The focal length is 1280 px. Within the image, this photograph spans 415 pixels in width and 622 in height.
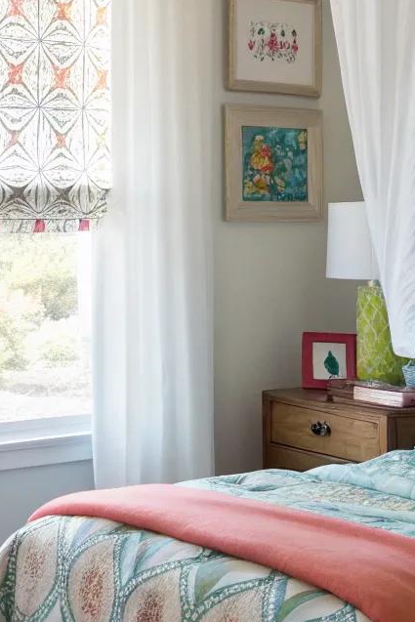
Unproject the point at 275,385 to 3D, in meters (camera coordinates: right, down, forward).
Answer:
(0.26, 0.27, 4.77)

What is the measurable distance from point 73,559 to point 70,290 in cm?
161

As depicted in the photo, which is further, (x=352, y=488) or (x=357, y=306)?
(x=357, y=306)

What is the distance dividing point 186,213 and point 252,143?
48 cm

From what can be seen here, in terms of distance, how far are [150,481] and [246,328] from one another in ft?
2.22

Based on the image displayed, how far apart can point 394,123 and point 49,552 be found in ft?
4.17

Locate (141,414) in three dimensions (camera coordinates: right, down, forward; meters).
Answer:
(-0.22, 0.34, 4.32)

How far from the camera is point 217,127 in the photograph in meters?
4.57

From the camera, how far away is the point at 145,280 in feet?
14.1

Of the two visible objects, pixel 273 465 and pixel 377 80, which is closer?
pixel 377 80

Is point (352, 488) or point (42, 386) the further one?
point (42, 386)

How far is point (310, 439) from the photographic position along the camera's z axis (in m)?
4.31

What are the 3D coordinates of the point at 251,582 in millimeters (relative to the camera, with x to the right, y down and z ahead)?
(85, 518, 2482)

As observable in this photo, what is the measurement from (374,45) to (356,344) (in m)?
1.81

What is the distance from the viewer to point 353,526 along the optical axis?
2.68m

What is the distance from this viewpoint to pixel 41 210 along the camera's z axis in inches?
163

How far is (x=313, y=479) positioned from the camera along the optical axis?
3.45 m

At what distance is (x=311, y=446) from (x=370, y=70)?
1.72 metres

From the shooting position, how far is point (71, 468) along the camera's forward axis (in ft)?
14.5

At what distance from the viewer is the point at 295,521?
2743mm

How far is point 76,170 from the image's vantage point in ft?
14.0
